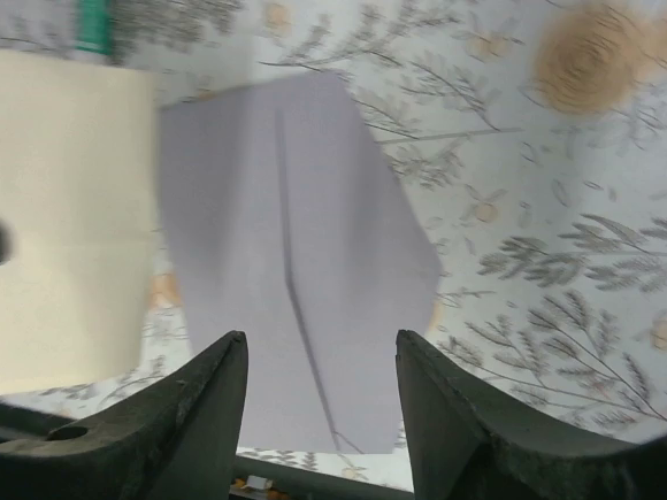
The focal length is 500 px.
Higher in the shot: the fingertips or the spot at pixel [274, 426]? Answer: The fingertips are higher in the shot.
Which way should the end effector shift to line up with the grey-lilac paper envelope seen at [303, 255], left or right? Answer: From what I can see, left.
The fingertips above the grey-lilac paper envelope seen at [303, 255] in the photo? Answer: No.
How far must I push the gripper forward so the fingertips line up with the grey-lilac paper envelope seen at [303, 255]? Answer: 0.114 metres ahead.
